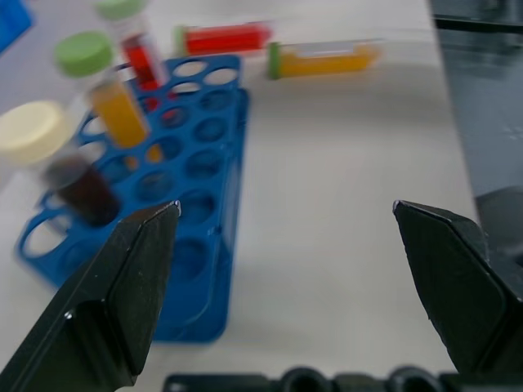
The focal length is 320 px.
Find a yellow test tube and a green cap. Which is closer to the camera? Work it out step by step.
Yellow test tube: at (338, 56), depth ≈ 32.6 cm
Green cap: at (82, 55), depth ≈ 19.5 cm
Depths: 19.5 < 32.6
Closer: green cap
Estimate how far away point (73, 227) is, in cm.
21.0
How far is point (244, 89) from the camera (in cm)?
34.0
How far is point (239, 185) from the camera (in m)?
0.264
